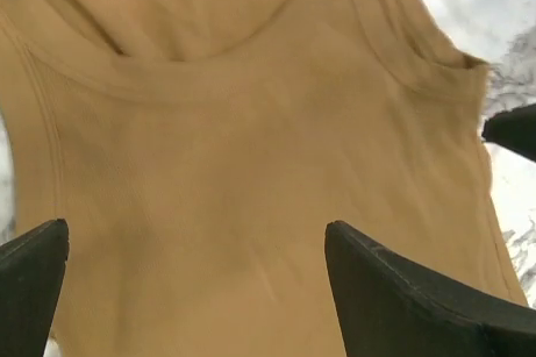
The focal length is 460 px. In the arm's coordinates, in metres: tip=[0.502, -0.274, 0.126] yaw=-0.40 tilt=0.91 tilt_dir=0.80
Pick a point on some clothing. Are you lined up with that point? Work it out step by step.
Clothing: at (218, 90)
Spot straight below the gripper: (121, 202)
Error right in the image ≈ 0.055 m
Error up in the image ≈ 0.061 m
Image right, in the arm's axes = (cos(yaw), sin(yaw)) = (cos(-0.40), sin(-0.40)) = (0.921, -0.389)
Image up, in the arm's axes = (-sin(yaw), cos(yaw)) = (0.389, 0.921)
Move = error right × image right + error up × image up = 0.055 × (0.921, -0.389) + 0.061 × (0.389, 0.921) = (0.074, 0.035) m
New position = tip + move = (0.502, -0.274) + (0.074, 0.035) = (0.576, -0.239) m
Length of the move = √(0.074² + 0.035²) = 0.082 m
Lined up (within 0.02 m)? 0.082 ≥ 0.02, so no
